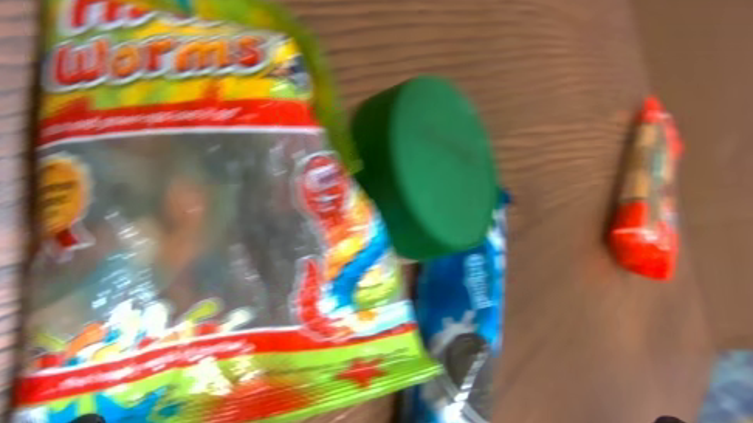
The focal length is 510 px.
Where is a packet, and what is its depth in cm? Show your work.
Pixel: (219, 313)
Endpoints: (38, 210), (388, 239)
Size in pixels = sqrt((388 - 38)^2 + (239 - 210)^2) = 351 px
Physical size: about 10.6 cm
Distance from the camera = focal length * physical size / size in pixels = 510 * 10.6 / 351 = 15.4 cm
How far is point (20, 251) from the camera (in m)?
0.156
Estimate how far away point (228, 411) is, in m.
0.167
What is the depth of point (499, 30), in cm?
42.4
